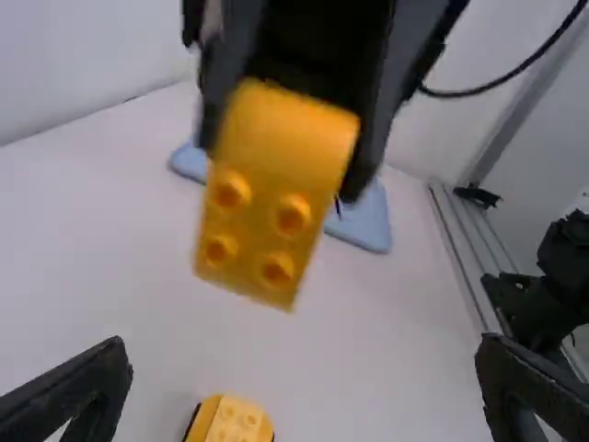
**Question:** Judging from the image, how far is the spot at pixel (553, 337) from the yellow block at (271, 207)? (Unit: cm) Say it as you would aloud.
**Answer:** fifty-one centimetres

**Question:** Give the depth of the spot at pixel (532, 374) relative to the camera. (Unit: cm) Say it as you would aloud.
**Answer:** seven centimetres

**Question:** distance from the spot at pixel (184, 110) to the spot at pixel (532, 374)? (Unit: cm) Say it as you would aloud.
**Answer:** eighty centimetres

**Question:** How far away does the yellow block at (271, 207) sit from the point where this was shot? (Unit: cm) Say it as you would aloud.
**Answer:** nine centimetres

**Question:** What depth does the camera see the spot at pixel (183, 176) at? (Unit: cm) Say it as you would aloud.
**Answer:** fifty-five centimetres

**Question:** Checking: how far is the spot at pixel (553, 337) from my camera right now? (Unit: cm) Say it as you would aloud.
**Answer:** forty-five centimetres

